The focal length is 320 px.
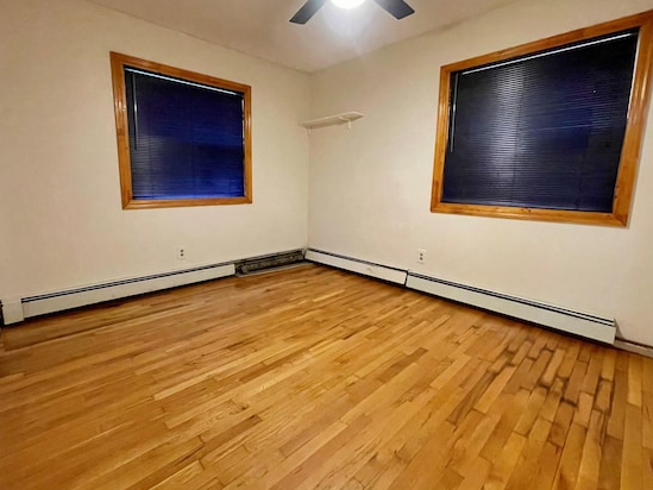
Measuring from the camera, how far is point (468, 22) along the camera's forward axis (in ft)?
9.33

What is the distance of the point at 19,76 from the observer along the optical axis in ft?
7.50

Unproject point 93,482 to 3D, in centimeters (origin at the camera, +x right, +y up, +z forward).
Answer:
(-90, -91, 125)

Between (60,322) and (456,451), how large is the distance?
2937 mm

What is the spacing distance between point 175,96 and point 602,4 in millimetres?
3633

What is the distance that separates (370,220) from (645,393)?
2.60 metres

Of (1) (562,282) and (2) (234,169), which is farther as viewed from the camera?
(2) (234,169)

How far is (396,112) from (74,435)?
360 cm

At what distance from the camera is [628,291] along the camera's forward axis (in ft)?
7.80

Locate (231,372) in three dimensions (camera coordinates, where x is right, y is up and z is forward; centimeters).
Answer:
(-58, -78, 197)

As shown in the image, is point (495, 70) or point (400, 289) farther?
point (400, 289)

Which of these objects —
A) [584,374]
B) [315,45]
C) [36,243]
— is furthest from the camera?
[315,45]

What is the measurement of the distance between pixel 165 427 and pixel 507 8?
380cm

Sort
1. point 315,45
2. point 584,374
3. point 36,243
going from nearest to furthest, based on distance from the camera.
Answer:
point 584,374 < point 36,243 < point 315,45

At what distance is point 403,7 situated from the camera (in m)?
2.21

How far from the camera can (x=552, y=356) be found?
230 cm

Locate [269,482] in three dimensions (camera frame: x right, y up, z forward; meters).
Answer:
(-0.23, -0.93, 1.29)

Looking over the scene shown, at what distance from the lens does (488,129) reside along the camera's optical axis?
9.54ft

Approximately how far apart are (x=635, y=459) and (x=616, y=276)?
139 centimetres

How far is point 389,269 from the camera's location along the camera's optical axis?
12.1 ft

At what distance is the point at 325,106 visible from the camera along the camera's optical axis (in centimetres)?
416

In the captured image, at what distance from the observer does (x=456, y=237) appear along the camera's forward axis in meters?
3.18

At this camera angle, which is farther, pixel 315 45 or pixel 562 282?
pixel 315 45
